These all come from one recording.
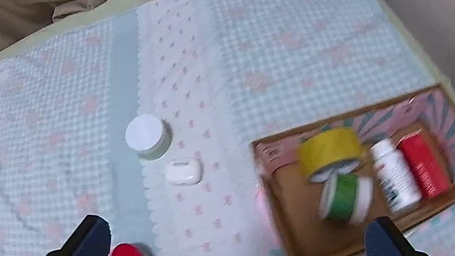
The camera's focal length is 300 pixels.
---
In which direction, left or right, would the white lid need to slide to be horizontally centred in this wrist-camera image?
Right.
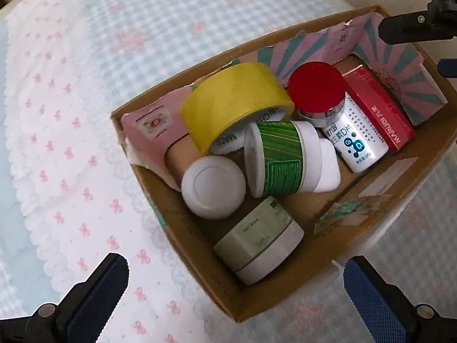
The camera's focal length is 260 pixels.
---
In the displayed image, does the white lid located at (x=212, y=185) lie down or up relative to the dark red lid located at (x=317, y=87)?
Down.
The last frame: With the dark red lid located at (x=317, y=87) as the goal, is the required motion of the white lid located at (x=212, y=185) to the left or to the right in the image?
Right.
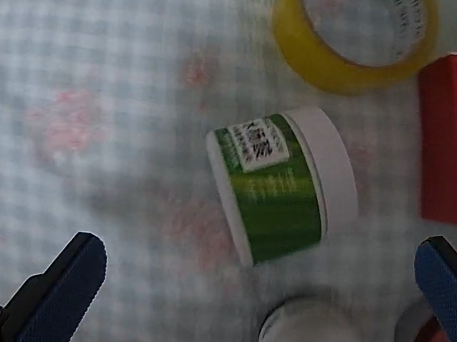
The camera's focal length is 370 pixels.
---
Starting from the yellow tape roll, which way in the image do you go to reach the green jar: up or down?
Down.
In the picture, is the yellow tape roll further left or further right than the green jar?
Right.
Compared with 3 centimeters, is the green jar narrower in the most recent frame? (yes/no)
No.
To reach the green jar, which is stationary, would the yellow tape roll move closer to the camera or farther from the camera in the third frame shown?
Closer.
